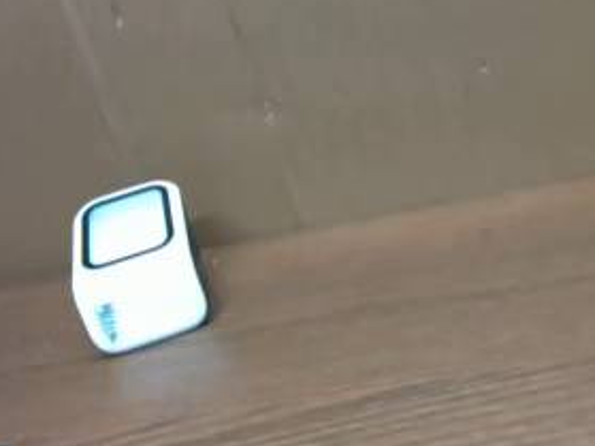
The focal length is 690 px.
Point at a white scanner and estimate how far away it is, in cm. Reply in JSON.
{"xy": [137, 269], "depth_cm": 50.9}
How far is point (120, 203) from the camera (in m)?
0.571
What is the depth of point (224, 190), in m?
0.650
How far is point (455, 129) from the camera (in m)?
0.606
